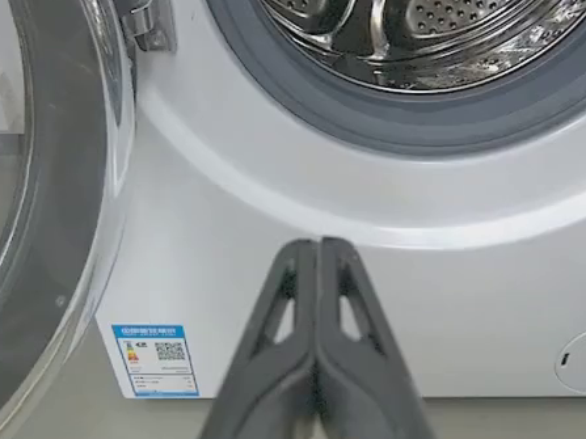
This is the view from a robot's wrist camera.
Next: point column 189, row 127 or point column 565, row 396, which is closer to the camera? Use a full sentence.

Of the two, point column 189, row 127 and point column 565, row 396, the one nearest the camera is point column 189, row 127.

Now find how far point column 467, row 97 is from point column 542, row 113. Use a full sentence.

The real-world distance between point column 542, row 113 and point column 467, row 97 is approximately 5.7 cm.

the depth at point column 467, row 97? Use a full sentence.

Point column 467, row 97 has a depth from the camera of 49.0 cm.

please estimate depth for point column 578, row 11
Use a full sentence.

Along the camera's viewing axis, point column 578, row 11 is 46.2 cm out.

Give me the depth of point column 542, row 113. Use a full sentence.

Looking through the camera, point column 542, row 113 is about 47.0 cm away.

